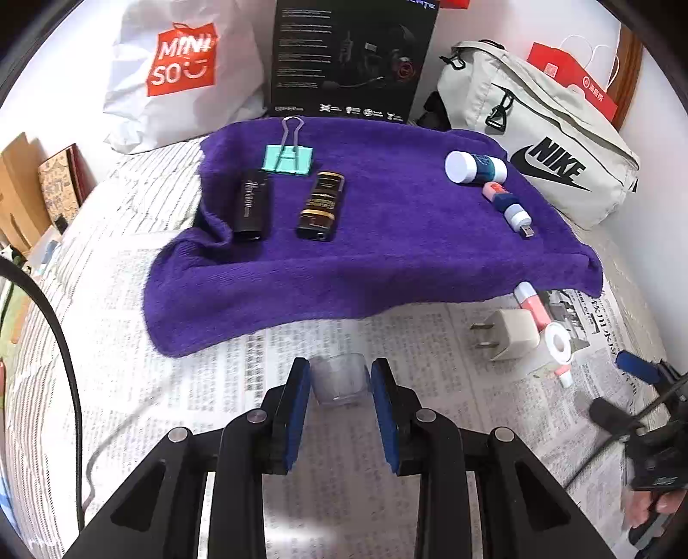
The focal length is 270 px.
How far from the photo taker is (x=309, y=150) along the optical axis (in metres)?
0.204

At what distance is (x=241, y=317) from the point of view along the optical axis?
0.127m

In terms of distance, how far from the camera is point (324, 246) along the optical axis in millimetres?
170

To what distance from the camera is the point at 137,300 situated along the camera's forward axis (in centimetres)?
13.4

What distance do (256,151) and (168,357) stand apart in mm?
199

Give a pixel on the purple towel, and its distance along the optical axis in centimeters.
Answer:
(387, 240), 18.0 centimeters

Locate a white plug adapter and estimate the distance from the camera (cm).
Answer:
[509, 336], 12.5 cm

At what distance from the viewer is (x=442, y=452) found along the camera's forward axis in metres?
0.060

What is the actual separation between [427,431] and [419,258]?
0.086 metres

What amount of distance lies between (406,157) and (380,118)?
5.12 inches

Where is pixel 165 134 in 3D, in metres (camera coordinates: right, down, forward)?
(-0.224, -0.211, 0.235)

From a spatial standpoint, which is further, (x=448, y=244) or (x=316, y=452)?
(x=448, y=244)

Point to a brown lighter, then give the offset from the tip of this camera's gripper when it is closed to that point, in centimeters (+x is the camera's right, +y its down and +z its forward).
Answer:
(321, 206), offset (-1.2, -9.9, 4.6)

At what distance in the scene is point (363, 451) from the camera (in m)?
0.108

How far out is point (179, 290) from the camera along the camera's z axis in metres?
0.106

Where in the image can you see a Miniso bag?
[180, 72]

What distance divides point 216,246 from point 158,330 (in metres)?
0.054

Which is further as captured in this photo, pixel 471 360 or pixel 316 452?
pixel 471 360

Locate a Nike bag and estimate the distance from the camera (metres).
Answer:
(546, 158), 0.244 metres

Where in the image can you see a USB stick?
(509, 209)

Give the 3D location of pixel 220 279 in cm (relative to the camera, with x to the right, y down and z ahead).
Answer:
(-5.4, -0.9, 11.1)

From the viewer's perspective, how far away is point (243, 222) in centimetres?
16.0

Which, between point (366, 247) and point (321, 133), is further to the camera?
point (321, 133)
